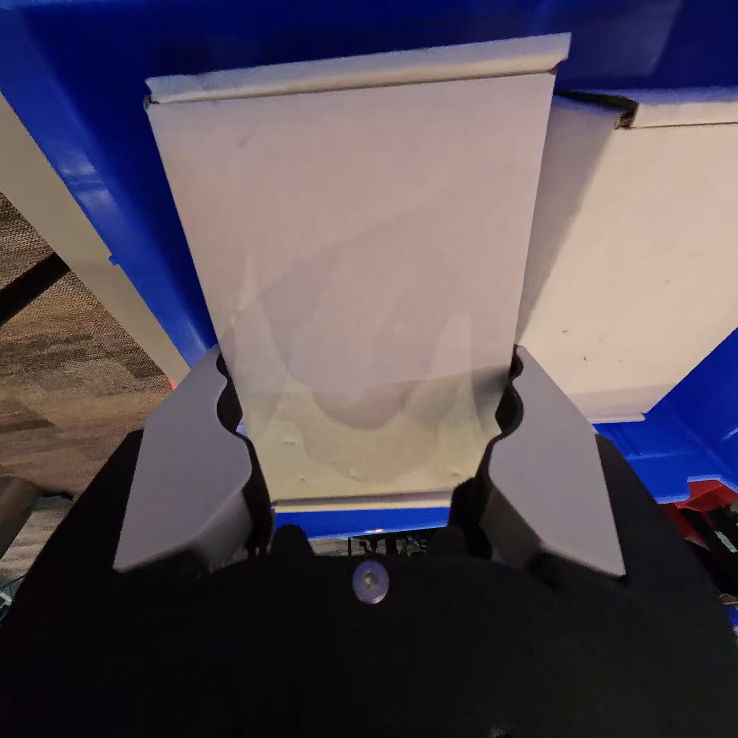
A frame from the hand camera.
Input: What is the depth value of the spot at [380, 72] in cm?
Output: ~7.2 cm
Input: Can you tell how far the spot at [236, 121] is from the camera in cm?
Output: ~7.6 cm
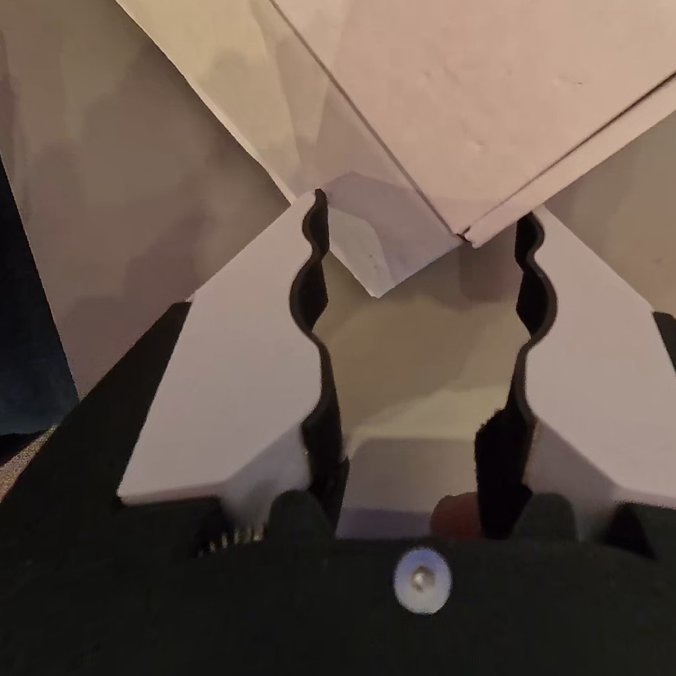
Input: What is the depth value of the spot at [400, 530] in cm?
Output: ~23.0 cm
Input: Can you tell how far the spot at [247, 512] is from the camera in cm?
Output: ~7.4 cm
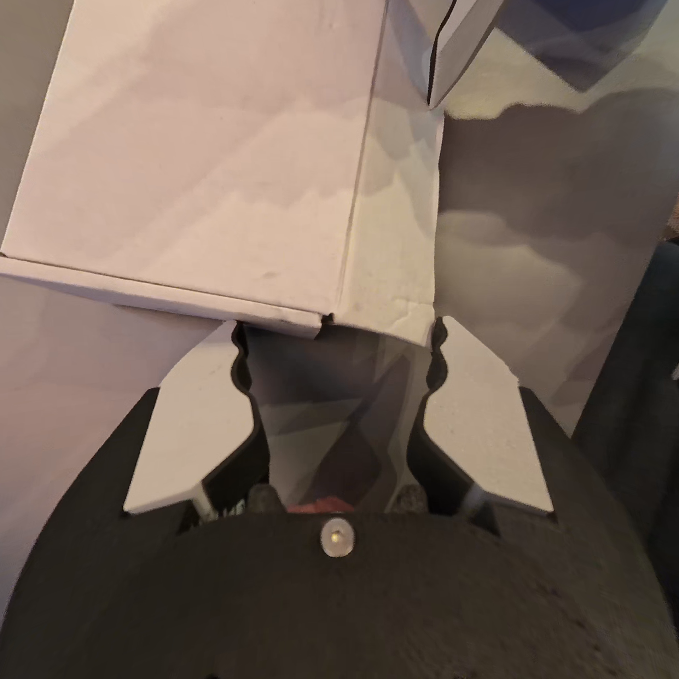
Input: What is the depth value of the spot at [241, 24] in cm?
Output: ~10.2 cm
Input: Can you tell how far the spot at [137, 379] is from the camera in cm?
Output: ~13.8 cm
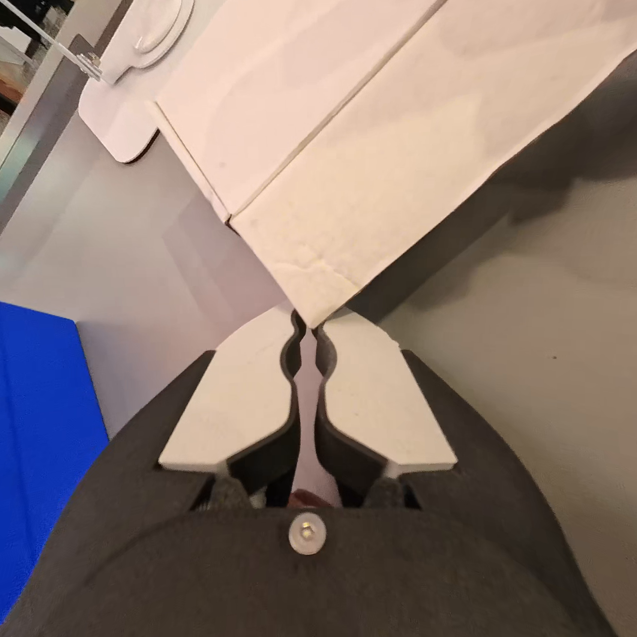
Input: What is the depth value of the spot at [313, 226] in cm?
Output: ~10.3 cm
Input: Can you tell how far the spot at [220, 62] is from the camera in cm?
Output: ~12.5 cm
